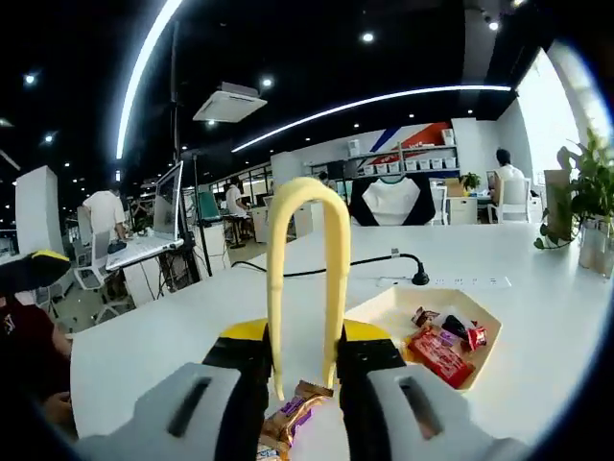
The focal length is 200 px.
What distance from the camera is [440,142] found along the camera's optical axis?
11.977 feet

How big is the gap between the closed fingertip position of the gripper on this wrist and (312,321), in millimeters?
192

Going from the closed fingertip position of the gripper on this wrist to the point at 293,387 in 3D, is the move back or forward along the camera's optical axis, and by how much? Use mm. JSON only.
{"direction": "forward", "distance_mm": 41}

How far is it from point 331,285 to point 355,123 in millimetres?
5527

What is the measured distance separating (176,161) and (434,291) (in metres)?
0.854

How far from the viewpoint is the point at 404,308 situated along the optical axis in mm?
270

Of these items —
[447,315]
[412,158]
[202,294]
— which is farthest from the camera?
[412,158]

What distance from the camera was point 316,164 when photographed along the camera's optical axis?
5639 mm

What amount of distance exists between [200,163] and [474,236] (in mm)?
2025

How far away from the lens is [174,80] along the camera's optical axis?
33.4 cm

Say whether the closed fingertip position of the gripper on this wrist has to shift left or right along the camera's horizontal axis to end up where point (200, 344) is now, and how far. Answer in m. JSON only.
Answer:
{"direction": "left", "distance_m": 0.173}

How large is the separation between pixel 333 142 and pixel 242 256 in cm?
393.3

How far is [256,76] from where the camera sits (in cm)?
230.9

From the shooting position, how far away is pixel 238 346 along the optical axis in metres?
0.071

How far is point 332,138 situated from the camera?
539.6cm

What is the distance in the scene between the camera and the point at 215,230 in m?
1.817

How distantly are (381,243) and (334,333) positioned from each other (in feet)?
2.056

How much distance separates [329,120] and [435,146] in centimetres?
267.0

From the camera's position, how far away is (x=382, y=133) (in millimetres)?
4609

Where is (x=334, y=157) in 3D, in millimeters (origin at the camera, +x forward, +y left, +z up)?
(5350, -820, 2019)

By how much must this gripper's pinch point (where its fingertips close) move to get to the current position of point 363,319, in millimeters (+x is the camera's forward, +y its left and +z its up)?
(130, -71, -72)

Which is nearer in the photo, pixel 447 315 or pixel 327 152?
pixel 447 315

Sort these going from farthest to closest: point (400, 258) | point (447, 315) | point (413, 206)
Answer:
point (413, 206) → point (400, 258) → point (447, 315)

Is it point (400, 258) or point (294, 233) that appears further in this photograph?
point (294, 233)

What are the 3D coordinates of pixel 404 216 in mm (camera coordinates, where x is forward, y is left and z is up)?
(941, -506, 66)

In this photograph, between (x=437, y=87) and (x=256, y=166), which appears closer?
(x=437, y=87)

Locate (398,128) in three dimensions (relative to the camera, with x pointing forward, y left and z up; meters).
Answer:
(4.318, -2.403, 2.597)
